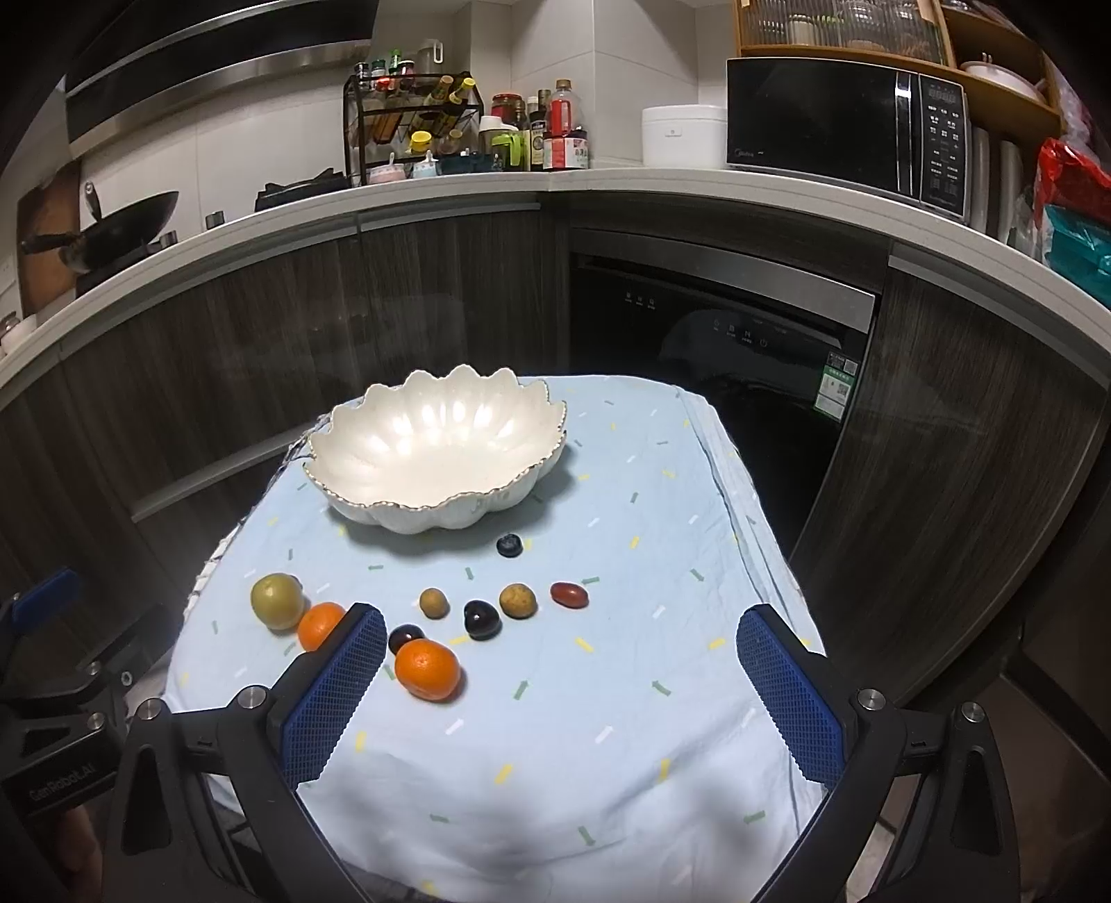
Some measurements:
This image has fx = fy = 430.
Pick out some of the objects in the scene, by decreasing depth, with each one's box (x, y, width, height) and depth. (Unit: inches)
1. white rice cooker: [642, 104, 85, 65]; 25.4 in
2. white scalloped bowl: [306, 365, 261, 169]; 19.7 in
3. blueberry: [496, 533, 27, 25]; 14.6 in
4. blueberry: [464, 599, 37, 41]; 11.6 in
5. blueberry: [388, 624, 37, 32]; 11.0 in
6. green round fruit: [251, 573, 55, 58]; 10.9 in

